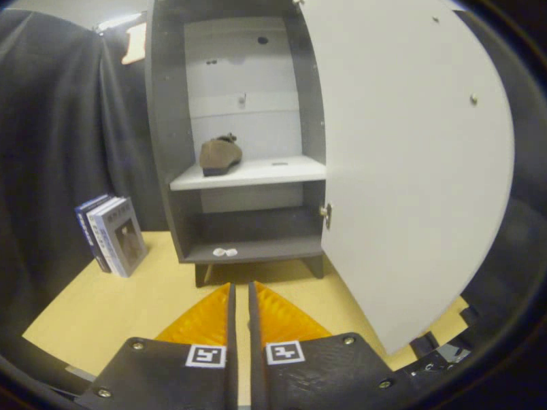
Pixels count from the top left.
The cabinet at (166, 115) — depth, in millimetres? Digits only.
394
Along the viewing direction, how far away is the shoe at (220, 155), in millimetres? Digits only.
440
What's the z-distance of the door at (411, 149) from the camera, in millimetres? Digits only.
208
